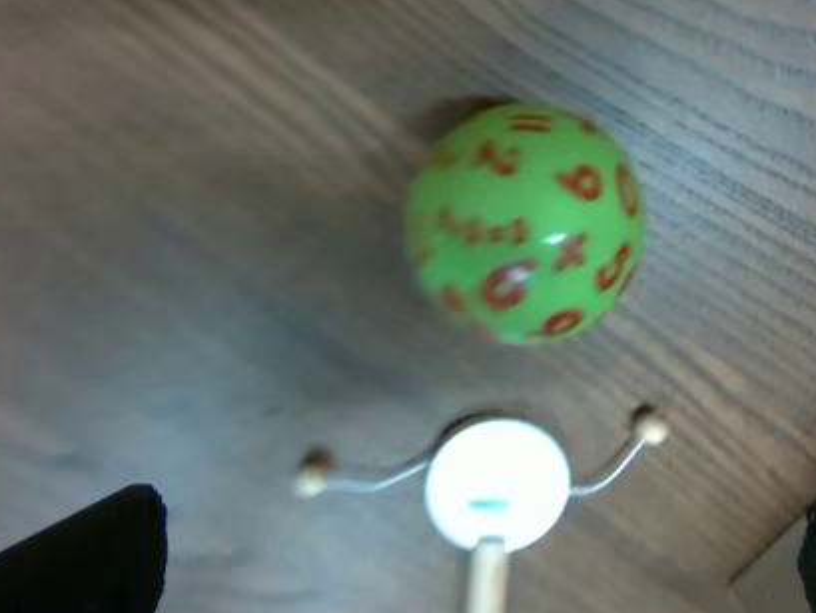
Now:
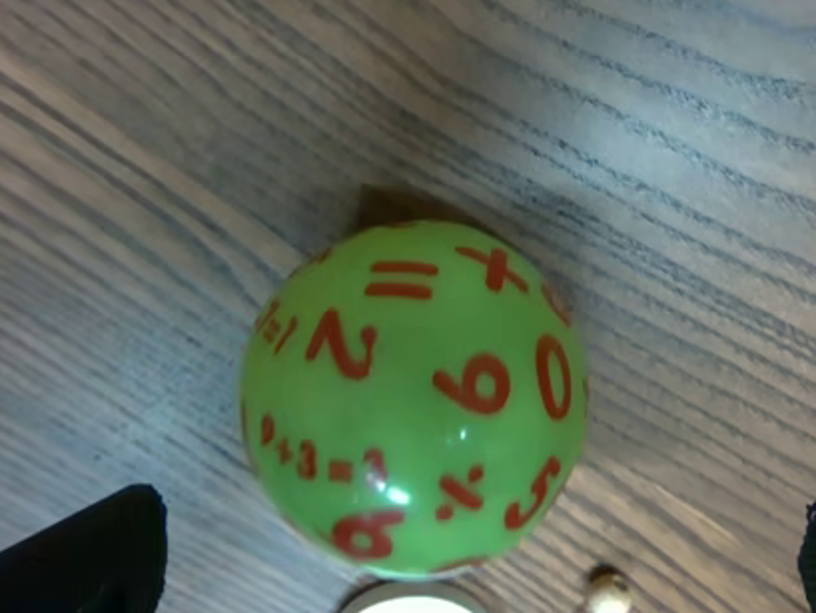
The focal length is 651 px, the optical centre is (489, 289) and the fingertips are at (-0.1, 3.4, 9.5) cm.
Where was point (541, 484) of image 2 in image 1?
[619, 259]
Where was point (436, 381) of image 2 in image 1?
[558, 177]
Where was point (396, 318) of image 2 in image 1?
[530, 141]
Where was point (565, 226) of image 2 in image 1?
[620, 130]
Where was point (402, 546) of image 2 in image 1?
[530, 294]
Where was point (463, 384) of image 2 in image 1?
[574, 180]
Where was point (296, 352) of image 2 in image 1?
[464, 165]
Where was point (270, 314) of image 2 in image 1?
[437, 154]
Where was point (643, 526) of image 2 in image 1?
[676, 372]
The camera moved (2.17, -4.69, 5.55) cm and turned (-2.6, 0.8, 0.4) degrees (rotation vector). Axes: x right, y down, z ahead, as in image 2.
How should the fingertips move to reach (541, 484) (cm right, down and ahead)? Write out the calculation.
In image 1: (619, 259)
Lens distortion: small
With the camera's turn undone = (619, 259) rotated by (2.6, -0.8, -0.4) degrees = (610, 229)
Parallax in y = 229 - 484 = -255 px
Pixels from centre = 229 - 289 = -60 px
Depth = (focal length * move down - pixels from centre * move ahead) / parallax = (651 * (-4.69) - (-60) * 5.55) / (-255) = (-3053.19 - (-333)) / (-255) = -2720.19 / (-255) = 10.7 cm
Right of the camera = (x - centre x) * depth / focal length = (541 - 489) * 10.7 / 651 = 0.9 cm
Down from the camera = (y - centre y) * depth / focal length = (484 - 289) * 10.7 / 651 = 3.2 cm
Offset = (right, down, depth) - fingertips = (0.9, 3.2, 10.7) - (-0.1, 3.4, 9.5) = (1.0, -0.2, 1.2) cm
If I closed now, would that point be between the fingertips? maybe
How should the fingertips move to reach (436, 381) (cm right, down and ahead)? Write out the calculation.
In image 1: (558, 177)
Lens distortion: small
With the camera's turn undone = (558, 177) rotated by (2.6, -0.8, -0.4) degrees = (549, 146)
Parallax in y = 146 - 381 = -235 px
Pixels from centre = 146 - 289 = -143 px
Depth = (focal length * move down - pixels from centre * move ahead) / parallax = (651 * (-4.69) - (-143) * 5.55) / (-235) = (-3053.19 - (-793.65)) / (-235) = -2259.54 / (-235) = 9.6 cm
Right of the camera = (x - centre x) * depth / focal length = (436 - 489) * 9.6 / 651 = -0.8 cm
Down from the camera = (y - centre y) * depth / focal length = (381 - 289) * 9.6 / 651 = 1.4 cm
Offset = (right, down, depth) - fingertips = (-0.8, 1.4, 9.6) - (-0.1, 3.4, 9.5) = (-0.7, -2.0, 0.1) cm
If I closed now, would that point be between the fingertips? maybe
